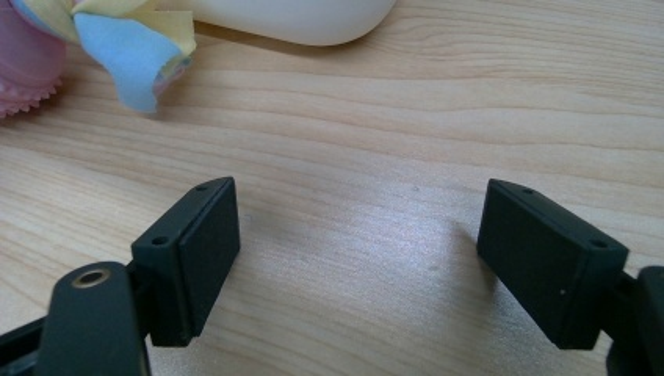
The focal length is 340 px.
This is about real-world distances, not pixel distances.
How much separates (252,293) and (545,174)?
0.10 metres

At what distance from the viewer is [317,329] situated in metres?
0.09

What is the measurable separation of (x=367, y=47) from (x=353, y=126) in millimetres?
42

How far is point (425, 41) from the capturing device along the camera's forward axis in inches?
5.74

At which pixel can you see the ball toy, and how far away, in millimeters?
[132,54], 104 millimeters

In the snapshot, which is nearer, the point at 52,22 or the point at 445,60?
the point at 52,22

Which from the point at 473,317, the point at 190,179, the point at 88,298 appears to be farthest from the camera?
the point at 190,179

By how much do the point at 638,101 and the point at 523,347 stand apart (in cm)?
10.9

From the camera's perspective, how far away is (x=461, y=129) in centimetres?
12.3

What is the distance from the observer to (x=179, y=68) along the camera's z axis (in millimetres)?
114

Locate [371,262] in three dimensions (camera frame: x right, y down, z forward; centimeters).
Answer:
(1.2, 2.2, 10.1)

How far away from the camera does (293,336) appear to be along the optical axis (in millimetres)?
91

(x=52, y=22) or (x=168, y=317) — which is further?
(x=52, y=22)

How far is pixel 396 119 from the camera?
125 millimetres

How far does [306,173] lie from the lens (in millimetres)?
115

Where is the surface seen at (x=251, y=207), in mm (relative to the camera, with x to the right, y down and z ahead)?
(-26, 6, 109)

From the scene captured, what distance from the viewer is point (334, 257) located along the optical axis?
10.1 centimetres

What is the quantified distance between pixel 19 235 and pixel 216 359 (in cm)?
7.5
